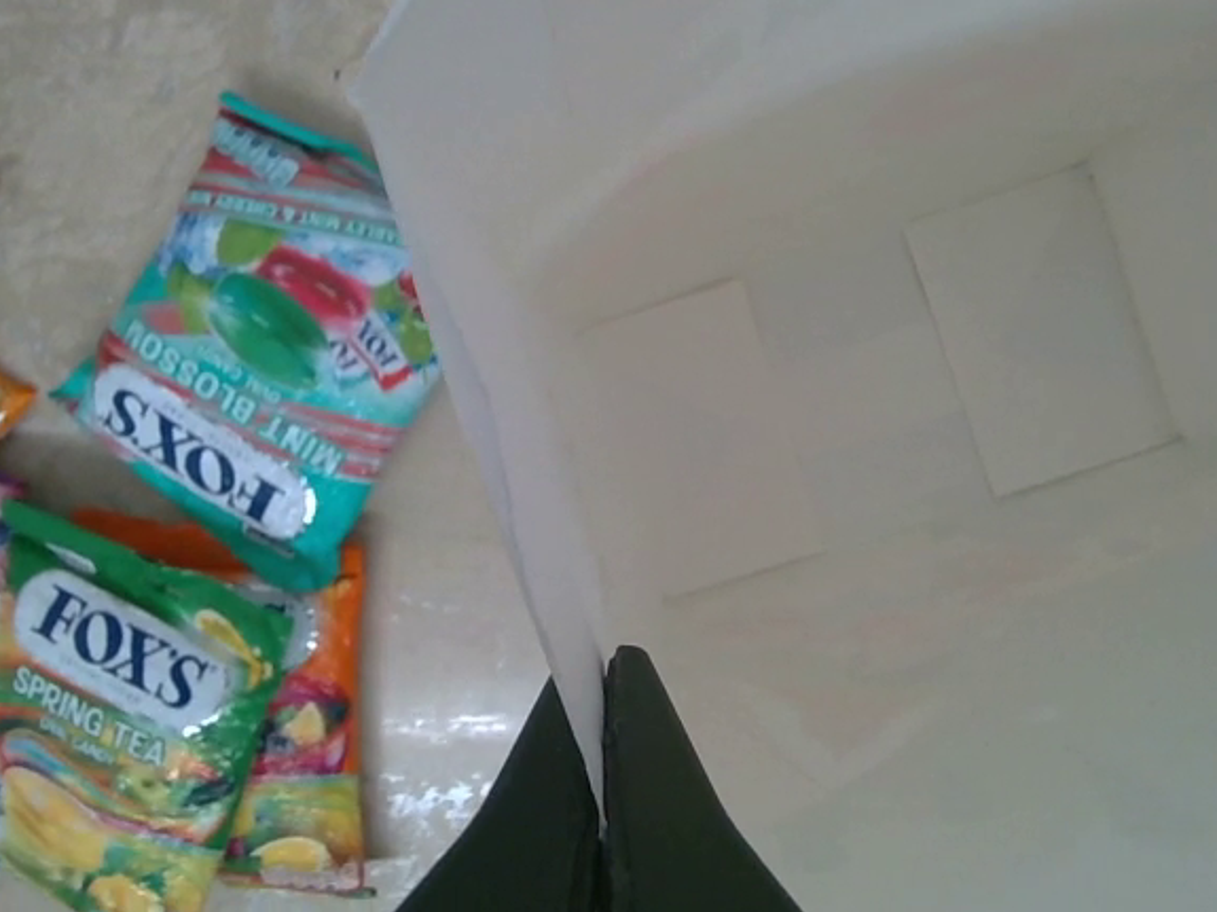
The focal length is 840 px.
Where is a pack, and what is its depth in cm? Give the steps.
Position in the image: (263, 367)
Edge pixels: (146, 271), (410, 420)
Apparent span = √((410 - 146)² + (420 - 271)²) = 303 px
True span ≈ 11.5 cm
Depth = focal length · true span / apparent span = 840 · 11.5 / 303 = 31.9 cm
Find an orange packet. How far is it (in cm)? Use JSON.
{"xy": [299, 817], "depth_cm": 33.9}
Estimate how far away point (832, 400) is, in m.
0.324
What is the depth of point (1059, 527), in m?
0.323
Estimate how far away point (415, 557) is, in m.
0.351
